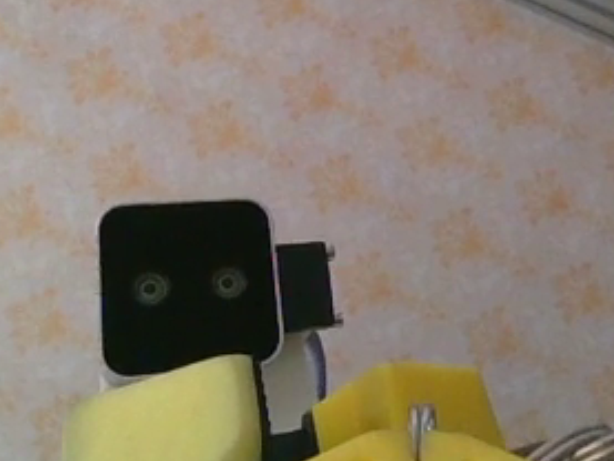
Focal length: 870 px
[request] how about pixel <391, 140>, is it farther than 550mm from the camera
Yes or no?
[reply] Yes.
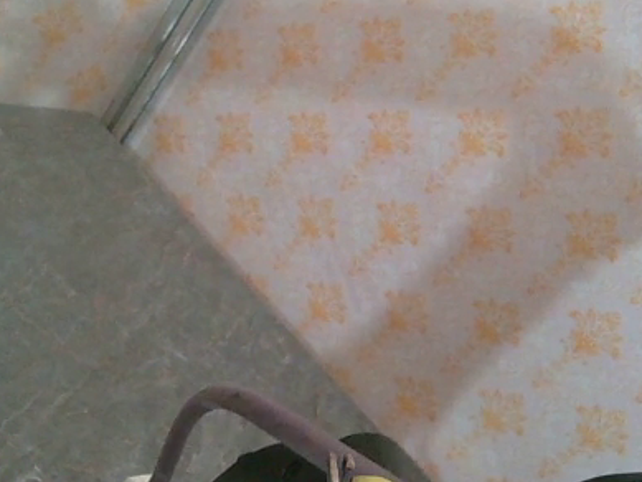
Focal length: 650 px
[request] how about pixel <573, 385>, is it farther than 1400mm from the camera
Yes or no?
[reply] No.
